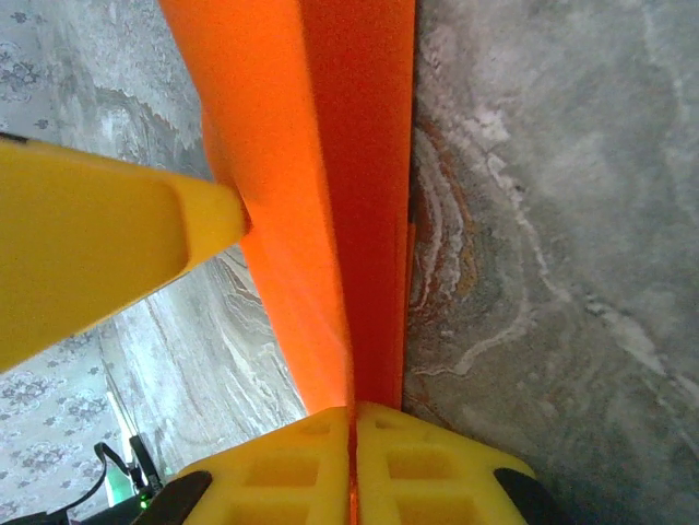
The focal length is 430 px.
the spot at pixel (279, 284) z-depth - 11.6 centimetres
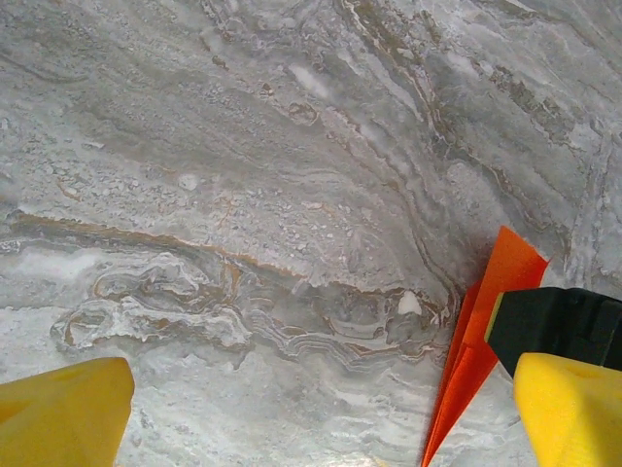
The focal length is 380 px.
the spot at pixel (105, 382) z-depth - 8.3 centimetres
